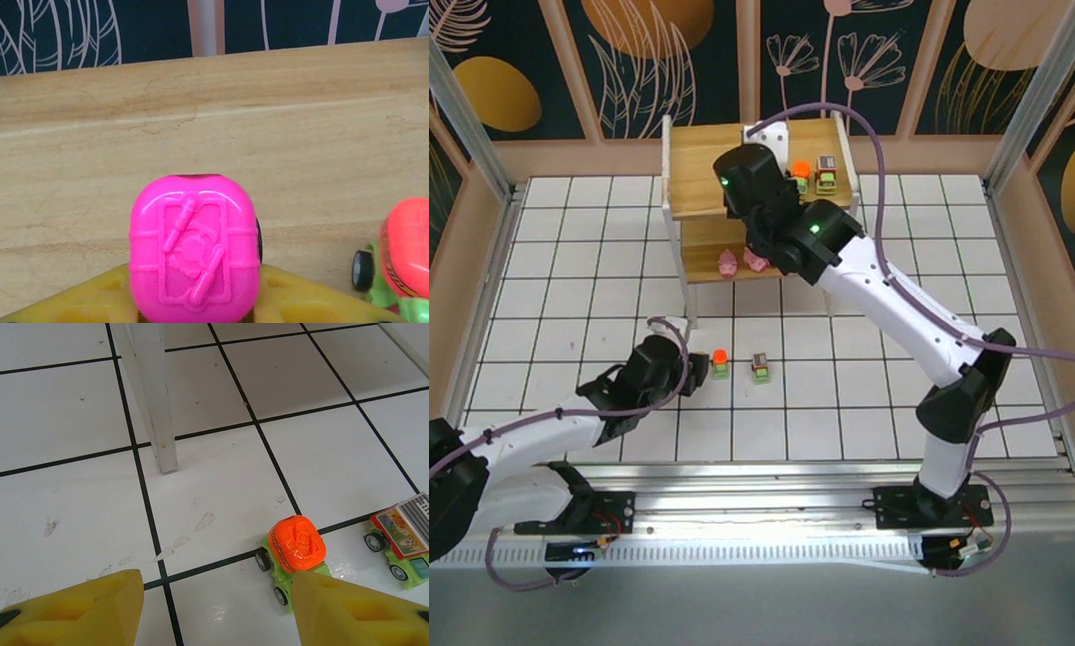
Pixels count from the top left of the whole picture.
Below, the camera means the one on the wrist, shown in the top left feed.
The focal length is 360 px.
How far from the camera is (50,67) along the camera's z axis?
19.32 inches

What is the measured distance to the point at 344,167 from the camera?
16.8cm

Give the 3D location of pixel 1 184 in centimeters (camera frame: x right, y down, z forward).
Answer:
(-10.3, 1.1, 16.8)

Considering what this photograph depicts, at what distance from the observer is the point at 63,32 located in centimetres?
44.9

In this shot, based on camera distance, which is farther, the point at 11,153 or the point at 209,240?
the point at 11,153

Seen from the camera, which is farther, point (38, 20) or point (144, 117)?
point (38, 20)

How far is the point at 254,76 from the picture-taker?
21.1 cm

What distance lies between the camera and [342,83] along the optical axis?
0.204 m

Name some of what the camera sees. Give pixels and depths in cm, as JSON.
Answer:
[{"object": "white-framed two-tier shelf", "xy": [168, 128], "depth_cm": 18.8}]

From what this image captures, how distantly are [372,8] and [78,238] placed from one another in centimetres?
43.3

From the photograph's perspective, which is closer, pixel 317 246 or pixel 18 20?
pixel 317 246

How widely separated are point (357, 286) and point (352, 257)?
0.046 feet

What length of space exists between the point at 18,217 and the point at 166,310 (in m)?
0.120

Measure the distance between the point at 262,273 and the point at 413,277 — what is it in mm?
45

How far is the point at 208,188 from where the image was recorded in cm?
7.2

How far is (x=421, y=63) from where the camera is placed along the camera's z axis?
0.212 metres

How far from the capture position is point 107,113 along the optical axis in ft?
0.646

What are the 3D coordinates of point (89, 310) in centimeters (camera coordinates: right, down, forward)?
(-2.4, 2.9, 6.9)
